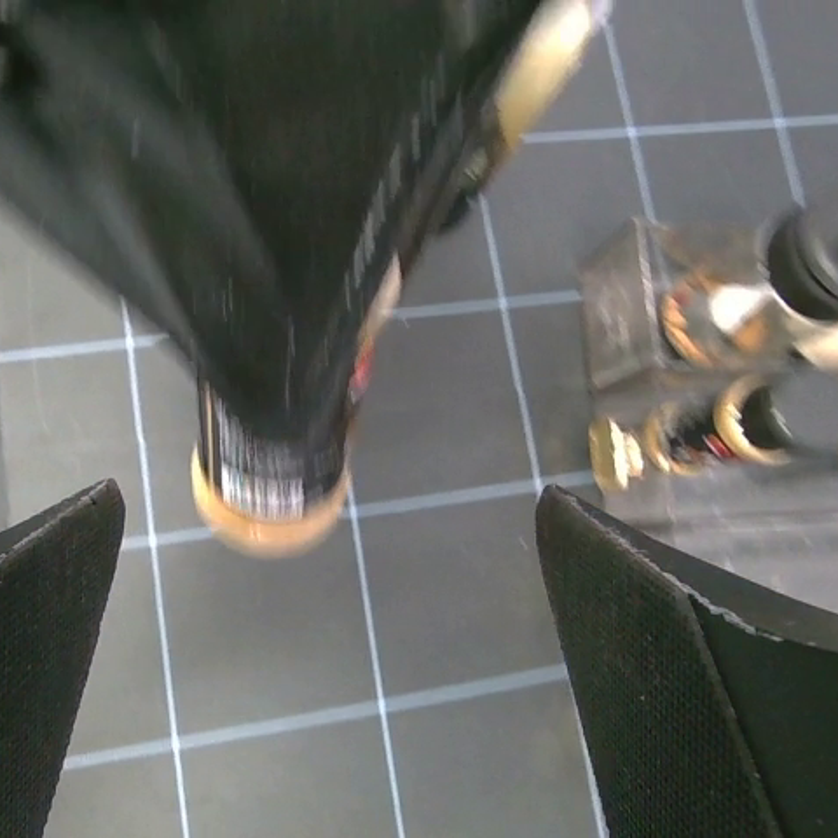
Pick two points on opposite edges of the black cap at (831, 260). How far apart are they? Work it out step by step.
True span: about 5.8 cm
Edge pixels: (831, 196), (831, 322)
Apparent span = 322 - 196 = 126 px
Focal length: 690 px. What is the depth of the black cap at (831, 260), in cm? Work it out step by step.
Distance = focal length * true span / apparent span = 690 * 5.8 / 126 = 31.8 cm
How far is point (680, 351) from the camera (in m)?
0.408
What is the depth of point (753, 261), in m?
0.419
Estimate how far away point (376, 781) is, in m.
0.356
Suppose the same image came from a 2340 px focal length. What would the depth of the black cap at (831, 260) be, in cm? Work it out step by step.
Distance = focal length * true span / apparent span = 2340 * 5.8 / 126 = 107.7 cm
